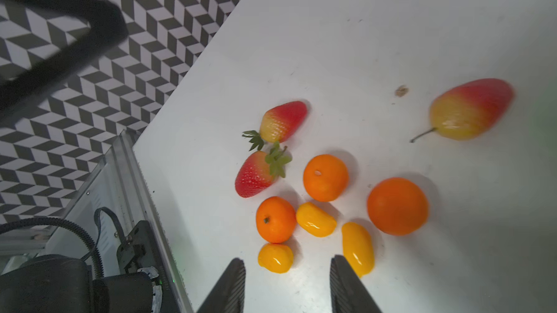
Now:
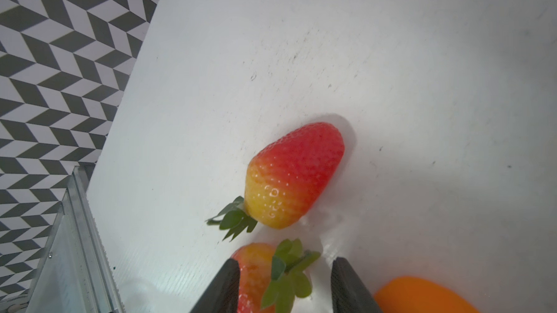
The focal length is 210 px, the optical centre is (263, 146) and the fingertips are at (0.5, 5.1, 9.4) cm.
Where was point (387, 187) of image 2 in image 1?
[320, 127]
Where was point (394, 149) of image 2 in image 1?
[325, 113]
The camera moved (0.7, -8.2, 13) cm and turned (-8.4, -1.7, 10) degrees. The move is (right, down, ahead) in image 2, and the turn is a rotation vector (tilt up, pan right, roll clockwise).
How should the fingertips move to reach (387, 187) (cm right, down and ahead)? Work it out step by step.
Match in image 1: (320, 127)
Lens distortion: small
With the camera's turn undone = (320, 127) rotated by (8.4, 1.7, -10) degrees = (321, 85)
Parallax in y = 85 - 187 = -102 px
Pixels from centre = 85 - 146 = -61 px
Depth = (focal length * move down - pixels from centre * move ahead) / parallax = (210 * (-8.2) - (-61) * 13) / (-102) = (-1722 - (-793)) / (-102) = -929 / (-102) = 9.1 cm
Right of the camera: about 5.4 cm
Down from the camera: about 1.6 cm
From the fingertips = (right, down, depth) - fingertips = (5.4, 1.6, 9.1) - (0.5, 5.1, 9.4) = (4.9, -3.5, -0.3) cm
Between the fingers? no
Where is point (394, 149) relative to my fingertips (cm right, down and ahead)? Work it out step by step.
Match in image 1: (325, 113)
Lens distortion: small
With the camera's turn undone = (325, 113) rotated by (8.4, 1.7, -10) degrees = (325, 69)
Parallax in y = 69 - 149 = -80 px
Pixels from centre = 69 - 146 = -77 px
Depth = (focal length * move down - pixels from centre * move ahead) / parallax = (210 * (-8.2) - (-77) * 13) / (-80) = (-1722 - (-1001)) / (-80) = -721 / (-80) = 9.0 cm
Right of the camera = (x - centre x) * depth / focal length = (394 - 263) * 9.0 / 210 = 5.6 cm
Down from the camera = (y - centre y) * depth / focal length = (149 - 146) * 9.0 / 210 = 0.1 cm
From the fingertips = (right, down, depth) - fingertips = (5.6, 0.1, 9.0) - (0.5, 5.1, 9.4) = (5.1, -5.0, -0.4) cm
Between the fingers? no
